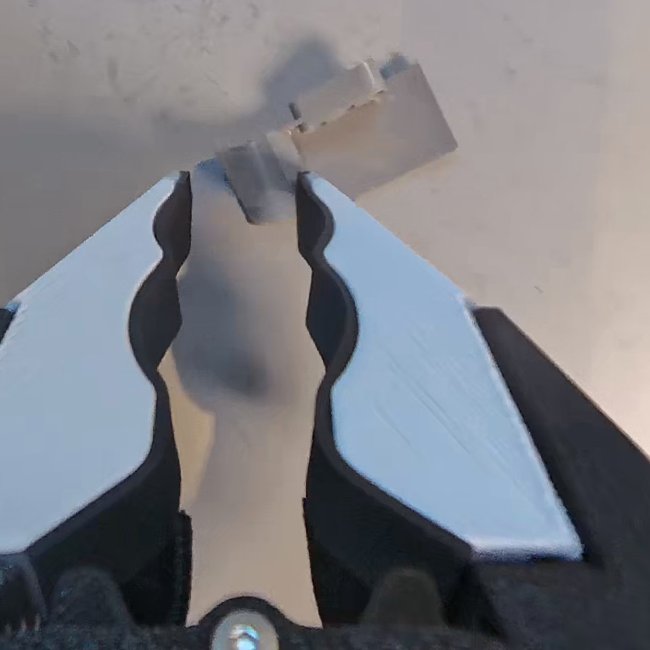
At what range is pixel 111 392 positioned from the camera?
79mm

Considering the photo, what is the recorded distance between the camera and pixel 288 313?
0.17 meters

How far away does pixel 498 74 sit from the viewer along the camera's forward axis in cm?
15.5

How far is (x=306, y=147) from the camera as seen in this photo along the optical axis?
0.16 m

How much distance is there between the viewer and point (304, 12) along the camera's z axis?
0.503 feet

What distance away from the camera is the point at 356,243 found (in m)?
0.11

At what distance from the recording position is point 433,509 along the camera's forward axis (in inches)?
2.82

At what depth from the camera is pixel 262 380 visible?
0.17 metres

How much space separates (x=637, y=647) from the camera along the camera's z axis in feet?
0.21
